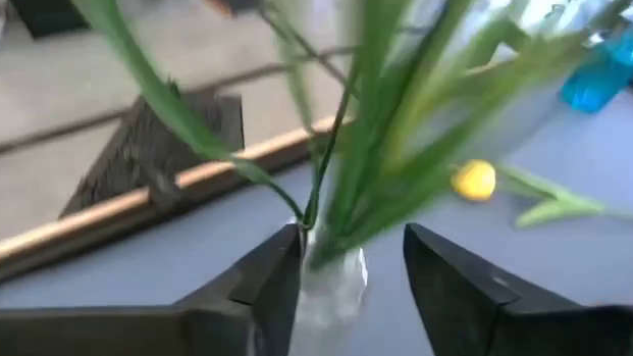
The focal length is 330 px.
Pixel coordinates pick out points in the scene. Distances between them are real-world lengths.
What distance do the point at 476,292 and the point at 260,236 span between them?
0.240 m

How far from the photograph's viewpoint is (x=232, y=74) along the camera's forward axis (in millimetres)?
2037

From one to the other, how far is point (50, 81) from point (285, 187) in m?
2.102

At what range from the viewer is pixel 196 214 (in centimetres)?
29.6

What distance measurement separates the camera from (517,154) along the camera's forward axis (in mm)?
398

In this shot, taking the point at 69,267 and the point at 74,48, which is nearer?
the point at 69,267

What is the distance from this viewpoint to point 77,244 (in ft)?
0.836

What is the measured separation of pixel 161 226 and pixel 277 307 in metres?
0.243

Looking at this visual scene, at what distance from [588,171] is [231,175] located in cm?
41.7

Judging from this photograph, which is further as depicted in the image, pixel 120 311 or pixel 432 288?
pixel 432 288

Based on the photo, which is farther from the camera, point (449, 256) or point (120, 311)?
point (449, 256)

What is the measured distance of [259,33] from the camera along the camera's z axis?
95.57 inches

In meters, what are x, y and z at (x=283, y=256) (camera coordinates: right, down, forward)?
(-0.008, 0.019, 0.080)

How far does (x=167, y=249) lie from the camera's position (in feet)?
0.886

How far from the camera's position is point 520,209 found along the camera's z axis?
0.340 metres

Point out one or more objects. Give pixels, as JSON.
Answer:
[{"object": "clear vase", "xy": [334, 287]}]

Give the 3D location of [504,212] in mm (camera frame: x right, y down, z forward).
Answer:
(193, 36, 334)

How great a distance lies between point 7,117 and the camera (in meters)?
1.581
